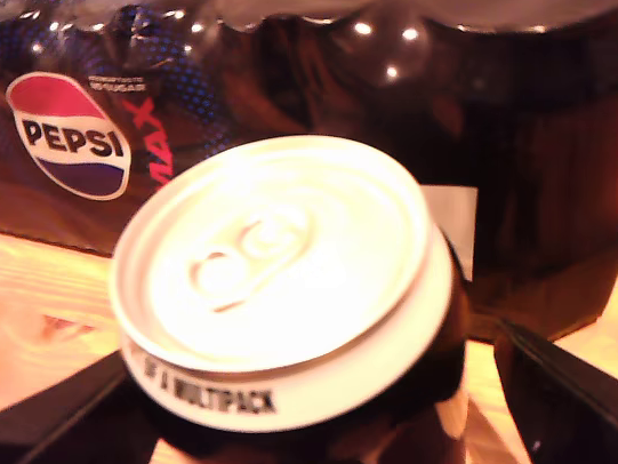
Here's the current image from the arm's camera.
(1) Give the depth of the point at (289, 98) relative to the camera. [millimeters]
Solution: About 156 millimeters.
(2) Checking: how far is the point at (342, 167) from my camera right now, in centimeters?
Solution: 9.7 centimeters or so.
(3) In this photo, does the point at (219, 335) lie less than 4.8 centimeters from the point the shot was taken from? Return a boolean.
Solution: false
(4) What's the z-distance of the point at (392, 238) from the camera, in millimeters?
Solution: The camera is 79 millimeters from the point at (392, 238).
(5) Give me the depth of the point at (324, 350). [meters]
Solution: It's about 0.066 meters away.
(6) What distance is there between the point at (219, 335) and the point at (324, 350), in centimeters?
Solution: About 1.6 centimeters.
